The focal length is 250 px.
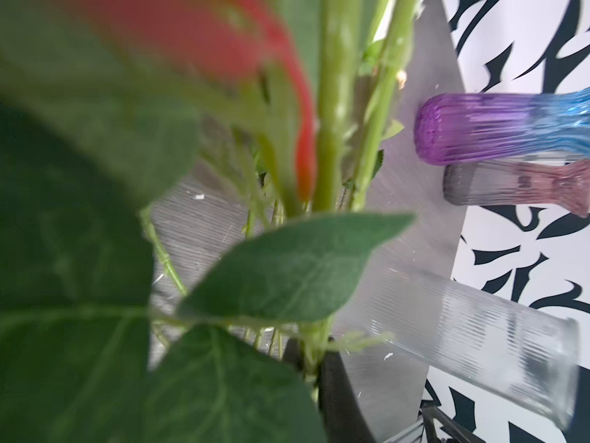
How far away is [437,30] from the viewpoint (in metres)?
0.396

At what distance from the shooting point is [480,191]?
0.471m

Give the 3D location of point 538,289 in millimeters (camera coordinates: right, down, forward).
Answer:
(602, 158, 580)

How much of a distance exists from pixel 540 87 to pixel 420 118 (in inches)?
15.03

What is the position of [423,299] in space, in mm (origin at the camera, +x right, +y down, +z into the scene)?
(117, 65, 220)

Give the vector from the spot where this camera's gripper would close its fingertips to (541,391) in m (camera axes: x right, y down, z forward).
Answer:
(0.160, 0.059, 0.064)

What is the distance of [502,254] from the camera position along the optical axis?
2.128 ft

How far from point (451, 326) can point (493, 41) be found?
55.3cm

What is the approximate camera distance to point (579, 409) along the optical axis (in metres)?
0.488

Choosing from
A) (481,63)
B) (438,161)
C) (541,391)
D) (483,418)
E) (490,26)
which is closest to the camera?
(541,391)

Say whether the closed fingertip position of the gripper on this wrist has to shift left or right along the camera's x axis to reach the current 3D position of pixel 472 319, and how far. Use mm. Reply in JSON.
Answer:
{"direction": "right", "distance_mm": 138}

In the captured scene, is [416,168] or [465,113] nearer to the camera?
[465,113]

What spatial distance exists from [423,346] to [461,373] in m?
0.030

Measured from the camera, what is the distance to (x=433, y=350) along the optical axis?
0.207 metres

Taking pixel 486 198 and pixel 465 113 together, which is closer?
pixel 465 113

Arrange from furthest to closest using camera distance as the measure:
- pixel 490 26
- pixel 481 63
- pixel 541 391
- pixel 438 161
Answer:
pixel 481 63 → pixel 490 26 → pixel 438 161 → pixel 541 391

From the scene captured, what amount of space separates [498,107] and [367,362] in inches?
15.44

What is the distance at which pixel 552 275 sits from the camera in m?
0.569

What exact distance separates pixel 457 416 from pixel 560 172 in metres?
0.584

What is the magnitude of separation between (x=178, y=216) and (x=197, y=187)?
0.075 feet

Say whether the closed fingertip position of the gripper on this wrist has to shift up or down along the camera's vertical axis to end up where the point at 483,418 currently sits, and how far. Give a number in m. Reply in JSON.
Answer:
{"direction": "down", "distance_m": 0.393}

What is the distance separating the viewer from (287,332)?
0.265ft

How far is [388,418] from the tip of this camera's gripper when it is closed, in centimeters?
52.4

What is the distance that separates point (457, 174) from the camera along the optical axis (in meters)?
0.490

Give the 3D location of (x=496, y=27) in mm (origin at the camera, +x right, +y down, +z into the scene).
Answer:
(381, -342, 430)

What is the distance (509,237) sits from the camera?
2.125 feet

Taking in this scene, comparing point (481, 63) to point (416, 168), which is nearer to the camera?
point (416, 168)
